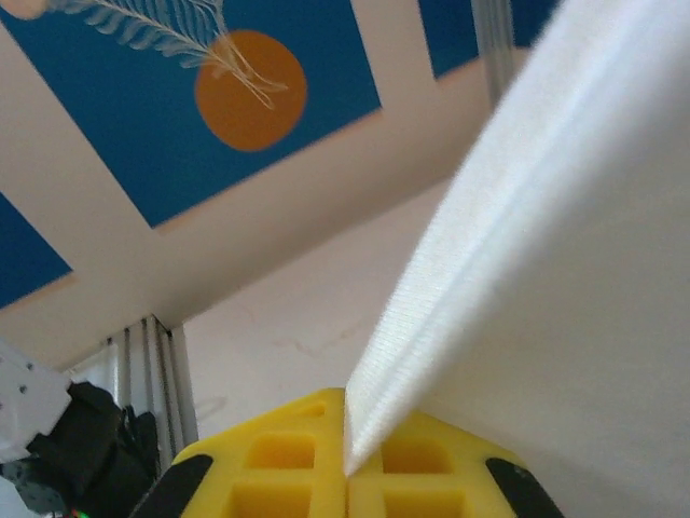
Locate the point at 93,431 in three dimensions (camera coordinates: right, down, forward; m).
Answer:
(-0.211, 0.146, 0.355)

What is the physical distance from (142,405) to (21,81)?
15.98 inches

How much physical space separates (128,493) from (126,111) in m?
0.44

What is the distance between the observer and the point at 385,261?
58.4 cm

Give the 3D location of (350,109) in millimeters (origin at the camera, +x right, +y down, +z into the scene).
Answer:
(13, -237, 673)

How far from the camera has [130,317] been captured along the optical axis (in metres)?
0.67

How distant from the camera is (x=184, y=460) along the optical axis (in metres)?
0.06

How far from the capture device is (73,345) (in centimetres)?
64.4

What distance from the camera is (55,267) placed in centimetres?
58.2

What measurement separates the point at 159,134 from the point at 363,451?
1.954 ft

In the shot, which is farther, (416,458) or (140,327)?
(140,327)

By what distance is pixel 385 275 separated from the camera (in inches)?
22.10

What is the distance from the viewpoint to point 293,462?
7.3 centimetres

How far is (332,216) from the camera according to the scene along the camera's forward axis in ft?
2.43

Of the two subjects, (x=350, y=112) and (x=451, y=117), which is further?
(x=451, y=117)

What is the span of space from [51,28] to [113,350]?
16.84 inches

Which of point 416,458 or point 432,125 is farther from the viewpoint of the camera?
point 432,125
